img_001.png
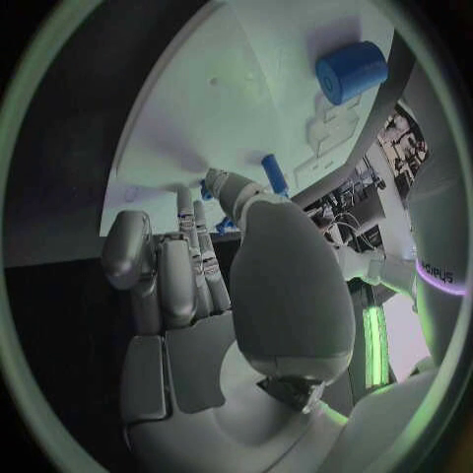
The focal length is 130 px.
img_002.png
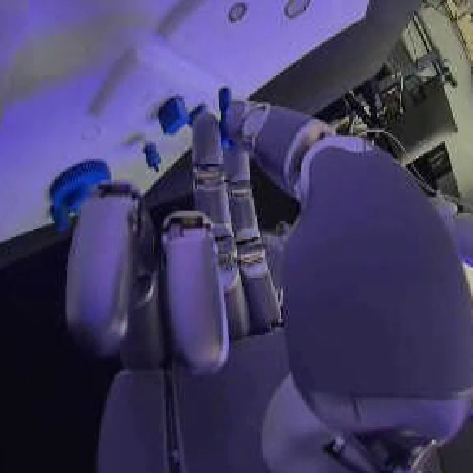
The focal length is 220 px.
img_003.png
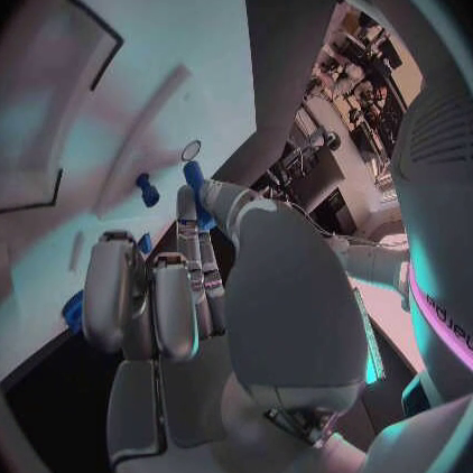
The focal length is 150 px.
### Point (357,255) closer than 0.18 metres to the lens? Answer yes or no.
no

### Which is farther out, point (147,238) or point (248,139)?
My answer is point (248,139).

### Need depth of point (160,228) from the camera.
Estimated at 0.227 metres.

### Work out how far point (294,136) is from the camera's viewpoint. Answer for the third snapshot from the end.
The camera is 0.135 metres from point (294,136).

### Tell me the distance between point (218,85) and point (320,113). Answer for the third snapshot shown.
Estimated: 3.375 metres.

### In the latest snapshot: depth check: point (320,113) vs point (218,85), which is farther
Point (320,113) is more distant.

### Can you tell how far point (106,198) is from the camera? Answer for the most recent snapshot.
Looks like 0.092 metres.

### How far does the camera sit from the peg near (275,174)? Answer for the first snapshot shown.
Looks like 0.133 metres.

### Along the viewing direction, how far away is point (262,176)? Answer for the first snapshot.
The camera is 0.189 metres from point (262,176).

